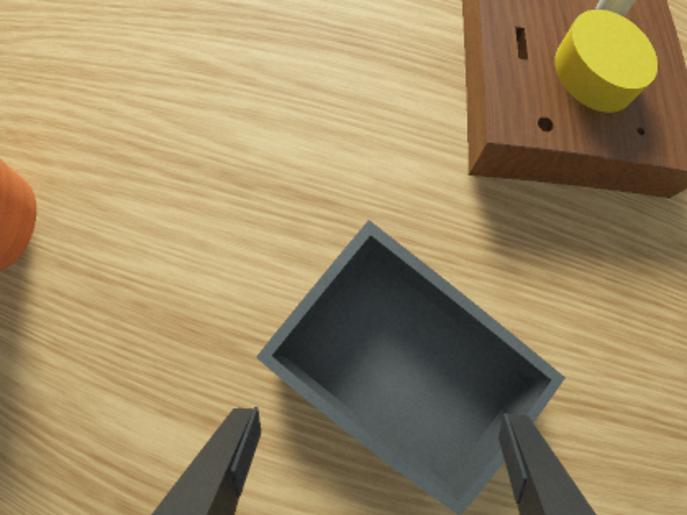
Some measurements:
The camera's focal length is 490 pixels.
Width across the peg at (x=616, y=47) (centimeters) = 4.0
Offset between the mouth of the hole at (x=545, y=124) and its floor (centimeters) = 0.6
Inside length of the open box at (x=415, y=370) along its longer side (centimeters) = 8.5
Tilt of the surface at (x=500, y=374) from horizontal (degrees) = 0
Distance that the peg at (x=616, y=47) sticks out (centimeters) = 2.1
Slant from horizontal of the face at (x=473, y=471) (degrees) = 89
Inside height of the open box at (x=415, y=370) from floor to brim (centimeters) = 3.0
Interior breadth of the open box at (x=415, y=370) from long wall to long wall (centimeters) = 5.5
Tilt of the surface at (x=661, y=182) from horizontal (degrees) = 90
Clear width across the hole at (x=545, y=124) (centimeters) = 0.7
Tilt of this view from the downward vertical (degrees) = 12
